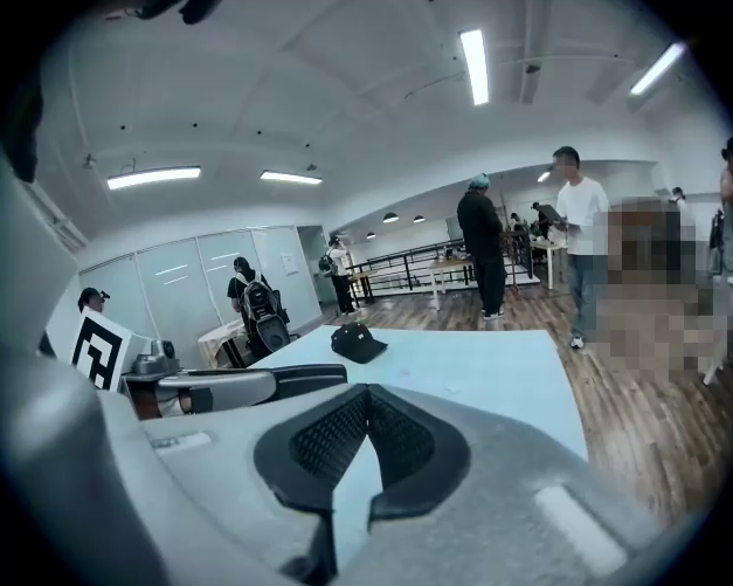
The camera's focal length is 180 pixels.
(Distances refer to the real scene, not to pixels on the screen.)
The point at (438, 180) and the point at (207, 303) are 15.4 feet apart.
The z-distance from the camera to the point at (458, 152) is 8.3 feet.
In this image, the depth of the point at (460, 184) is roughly 9.4 feet.
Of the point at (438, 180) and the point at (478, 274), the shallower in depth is the point at (478, 274).
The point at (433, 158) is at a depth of 9.2 feet.
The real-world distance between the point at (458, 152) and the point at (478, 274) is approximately 8.1 feet.
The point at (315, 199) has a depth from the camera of 13.8 feet.
